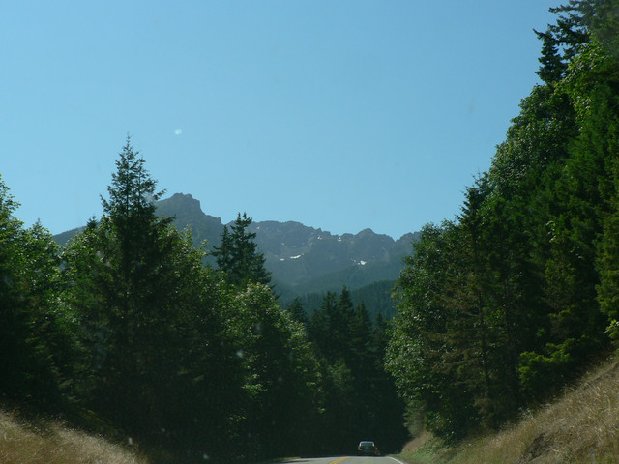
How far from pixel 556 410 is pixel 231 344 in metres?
20.0

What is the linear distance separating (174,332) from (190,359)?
3452 mm

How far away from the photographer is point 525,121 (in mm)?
40156

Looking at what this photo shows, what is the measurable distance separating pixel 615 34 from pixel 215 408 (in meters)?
24.2

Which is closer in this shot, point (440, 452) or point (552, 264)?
point (552, 264)

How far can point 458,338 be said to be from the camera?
1112 inches

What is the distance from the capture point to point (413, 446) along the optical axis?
53469 mm

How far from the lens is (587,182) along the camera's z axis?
908 inches

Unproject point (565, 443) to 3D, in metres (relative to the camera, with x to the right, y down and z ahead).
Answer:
(5.66, 4.67, 12.94)

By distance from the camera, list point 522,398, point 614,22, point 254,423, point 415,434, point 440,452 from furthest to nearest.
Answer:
point 415,434 > point 254,423 > point 440,452 > point 522,398 > point 614,22

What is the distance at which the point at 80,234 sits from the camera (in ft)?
156

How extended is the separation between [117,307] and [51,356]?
5220 millimetres

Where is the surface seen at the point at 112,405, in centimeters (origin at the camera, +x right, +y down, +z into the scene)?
(-771, 680, 2294)

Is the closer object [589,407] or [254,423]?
[589,407]

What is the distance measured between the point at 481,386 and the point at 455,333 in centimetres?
291

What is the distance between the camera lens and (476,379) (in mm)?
28172

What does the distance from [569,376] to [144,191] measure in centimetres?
1907

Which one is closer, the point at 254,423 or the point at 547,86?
the point at 547,86

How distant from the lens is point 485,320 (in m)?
29.0

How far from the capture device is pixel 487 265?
28078mm

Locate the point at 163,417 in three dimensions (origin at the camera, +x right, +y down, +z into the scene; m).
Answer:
(-6.34, 8.06, 25.47)

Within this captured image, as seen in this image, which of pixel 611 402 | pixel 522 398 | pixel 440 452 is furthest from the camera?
pixel 440 452

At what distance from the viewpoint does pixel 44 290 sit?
37.8 meters
